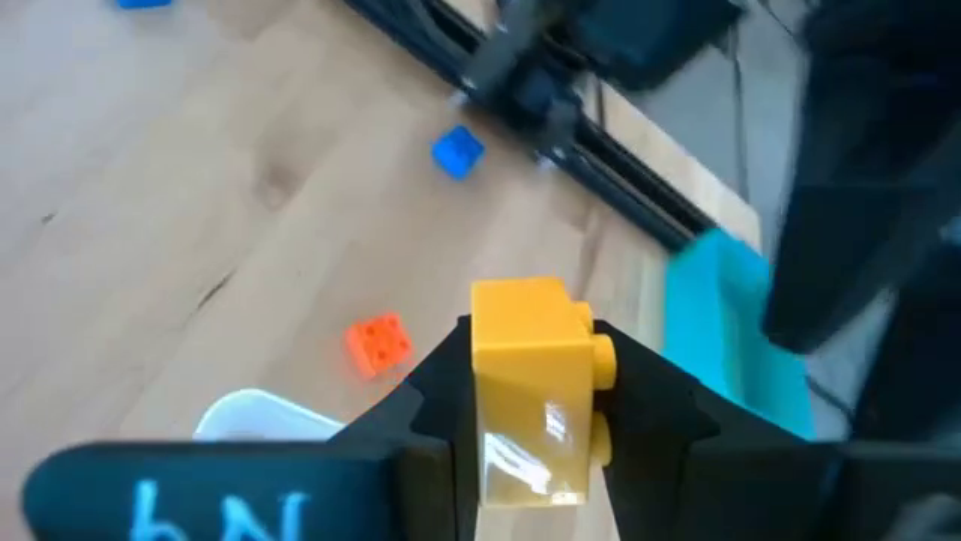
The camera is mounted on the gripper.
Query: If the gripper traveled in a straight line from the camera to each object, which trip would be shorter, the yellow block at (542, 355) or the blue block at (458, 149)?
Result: the yellow block
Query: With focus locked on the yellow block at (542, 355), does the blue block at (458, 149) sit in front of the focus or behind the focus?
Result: behind the focus
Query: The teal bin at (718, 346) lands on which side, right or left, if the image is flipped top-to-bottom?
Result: right
